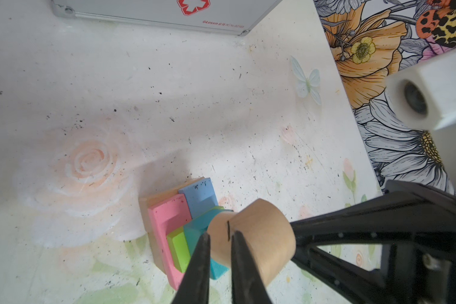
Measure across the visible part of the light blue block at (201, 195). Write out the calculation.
Physical size ≈ 2.6 cm
Opposite edges: (187, 203), (213, 190)
Size in the image = √((213 - 187)² + (203 - 190)²) = 29 px
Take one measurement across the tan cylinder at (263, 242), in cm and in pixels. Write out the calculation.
Physical size ≈ 4.8 cm
Opposite edges: (214, 218), (292, 256)
Size in the image = √((292 - 214)² + (256 - 218)²) = 87 px
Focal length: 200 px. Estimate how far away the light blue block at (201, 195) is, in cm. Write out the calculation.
Depth = focal length · physical size / size in the image = 200 · 2.6 / 29 = 17.9 cm
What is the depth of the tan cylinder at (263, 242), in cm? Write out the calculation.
Depth = focal length · physical size / size in the image = 200 · 4.8 / 87 = 11.0 cm
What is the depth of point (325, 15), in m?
0.608
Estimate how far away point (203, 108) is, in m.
0.260
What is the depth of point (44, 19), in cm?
18.4
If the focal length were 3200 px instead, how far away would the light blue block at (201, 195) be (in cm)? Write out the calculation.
Depth = focal length · physical size / size in the image = 3200 · 2.6 / 29 = 286.9 cm
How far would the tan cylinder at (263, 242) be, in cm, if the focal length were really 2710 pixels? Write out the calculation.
Depth = focal length · physical size / size in the image = 2710 · 4.8 / 87 = 149.5 cm
